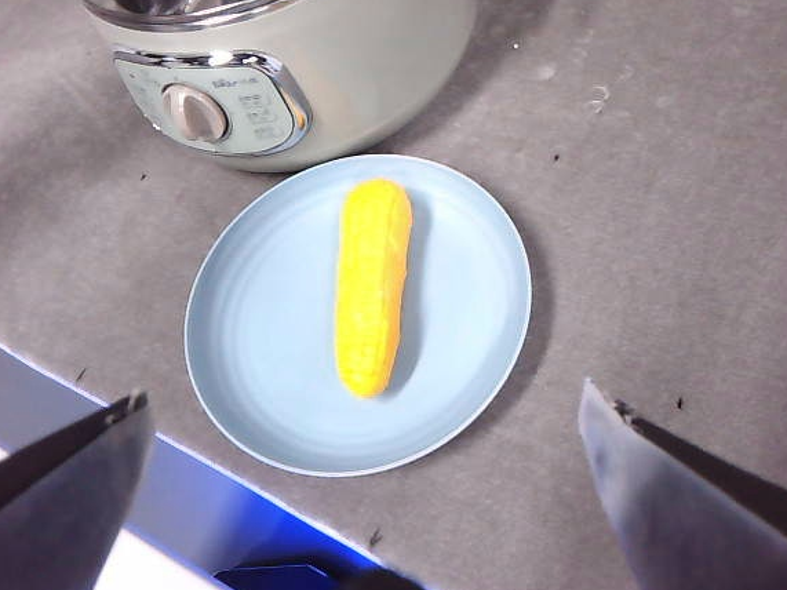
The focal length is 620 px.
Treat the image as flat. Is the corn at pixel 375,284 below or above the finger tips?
Above.
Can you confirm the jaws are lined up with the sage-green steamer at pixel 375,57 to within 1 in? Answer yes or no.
No.
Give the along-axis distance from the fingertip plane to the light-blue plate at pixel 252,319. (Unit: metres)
Approx. 0.238 m.
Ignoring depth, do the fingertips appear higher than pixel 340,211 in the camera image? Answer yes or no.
No.
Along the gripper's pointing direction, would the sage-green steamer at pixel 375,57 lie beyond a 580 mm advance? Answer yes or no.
No.
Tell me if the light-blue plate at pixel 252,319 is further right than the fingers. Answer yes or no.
No.
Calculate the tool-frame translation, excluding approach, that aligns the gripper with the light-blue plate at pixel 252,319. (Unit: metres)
0.073 m to the left; 0.085 m down.
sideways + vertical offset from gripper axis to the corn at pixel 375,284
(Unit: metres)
0.002 m to the right; 0.048 m down.
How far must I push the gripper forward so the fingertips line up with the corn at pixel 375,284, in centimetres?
Approx. 20.2 cm.
